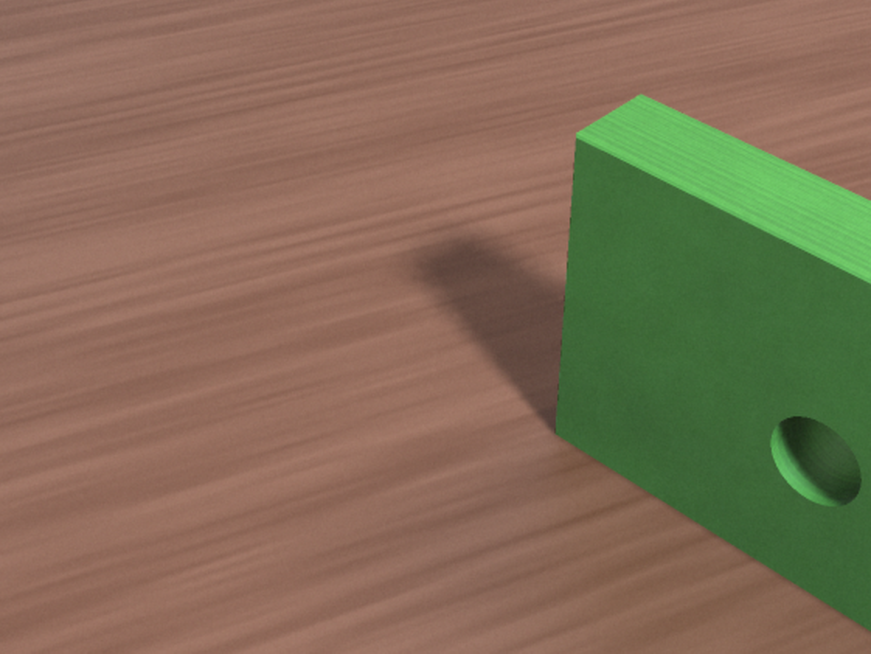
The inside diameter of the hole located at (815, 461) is 0.020 metres.
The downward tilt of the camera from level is 40 deg.
